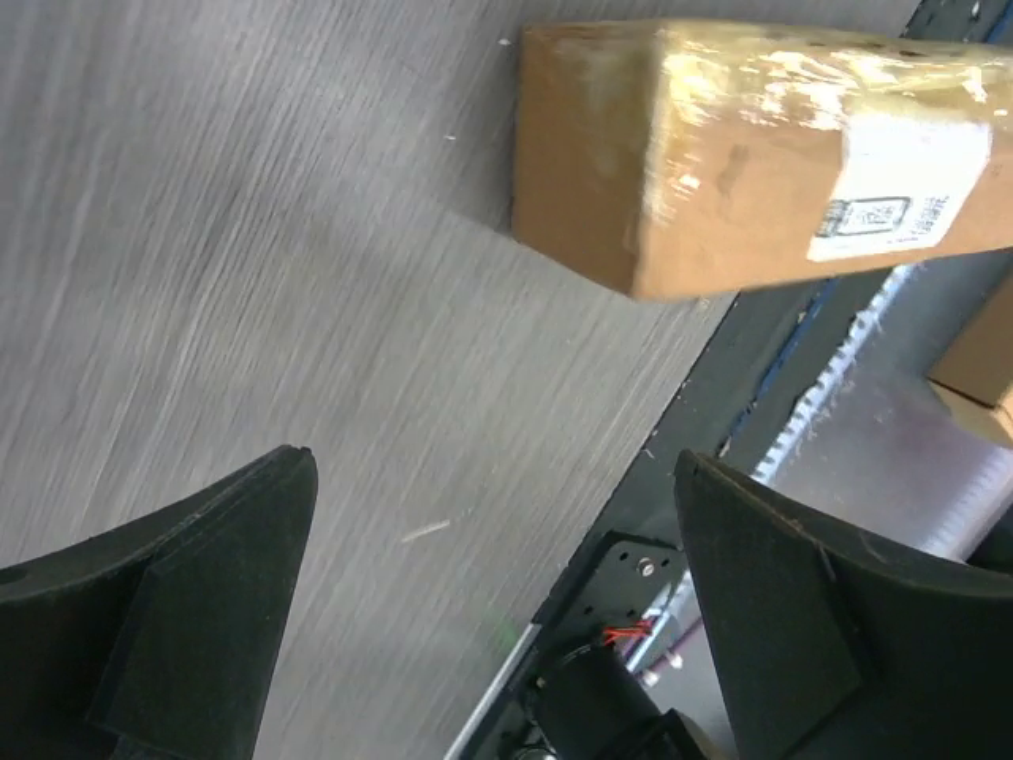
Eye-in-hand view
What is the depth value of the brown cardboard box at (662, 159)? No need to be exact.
159 mm.

